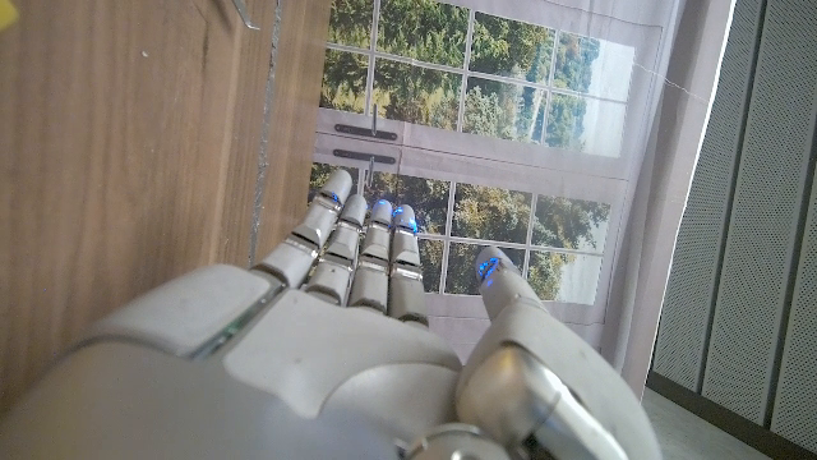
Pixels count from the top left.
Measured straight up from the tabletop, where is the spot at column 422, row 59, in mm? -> It's 191 mm up.
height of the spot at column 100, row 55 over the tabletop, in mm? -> Its height is 0 mm.
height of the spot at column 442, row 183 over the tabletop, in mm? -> It's 269 mm up.
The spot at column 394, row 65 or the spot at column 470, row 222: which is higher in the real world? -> It's the spot at column 470, row 222.
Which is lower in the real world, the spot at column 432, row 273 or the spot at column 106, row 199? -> It's the spot at column 106, row 199.
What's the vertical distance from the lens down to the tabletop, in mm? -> The camera is at 121 mm.
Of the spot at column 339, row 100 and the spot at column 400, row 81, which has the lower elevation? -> It's the spot at column 339, row 100.
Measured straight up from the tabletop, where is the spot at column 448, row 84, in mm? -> It's 252 mm up.
